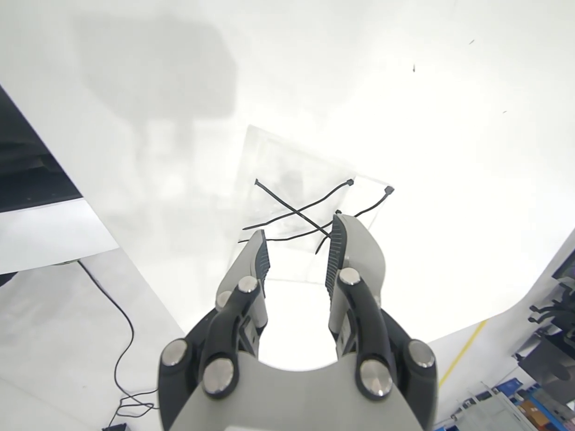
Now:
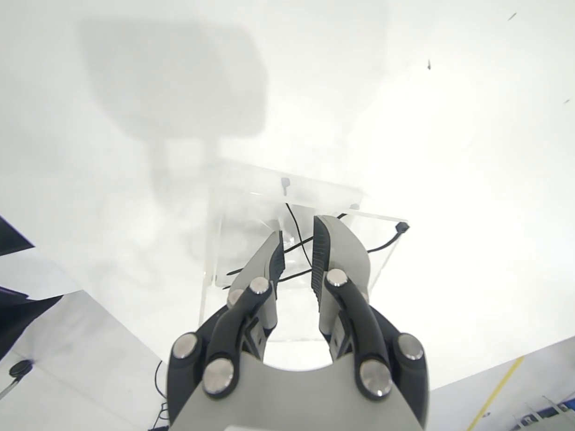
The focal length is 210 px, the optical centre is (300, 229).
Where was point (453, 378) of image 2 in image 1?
hidden
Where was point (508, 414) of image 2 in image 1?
[453, 399]
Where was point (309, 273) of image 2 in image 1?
[306, 235]
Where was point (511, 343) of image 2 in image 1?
[457, 314]
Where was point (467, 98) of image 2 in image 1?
[438, 100]
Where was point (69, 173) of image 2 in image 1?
[115, 118]
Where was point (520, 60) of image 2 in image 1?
[476, 76]
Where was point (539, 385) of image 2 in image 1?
[479, 372]
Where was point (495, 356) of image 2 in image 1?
[444, 325]
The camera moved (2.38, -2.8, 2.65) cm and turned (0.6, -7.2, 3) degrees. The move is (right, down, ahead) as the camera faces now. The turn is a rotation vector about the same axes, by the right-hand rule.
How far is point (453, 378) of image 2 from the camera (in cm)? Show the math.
Same point in image 1: hidden, so can't triangulate
Estimated depth ≈ 33.7 cm
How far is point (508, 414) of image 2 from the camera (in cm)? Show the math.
Same point in image 1: (453, 399)
Lens distortion: small
Without the rotation = (453, 399) rotated by (-0.6, 7.2, -3) degrees = (510, 412)
Shift in x = 510 - 508 = 2 px, too small to triangulate
Estimated depth ≈ 299.8 cm
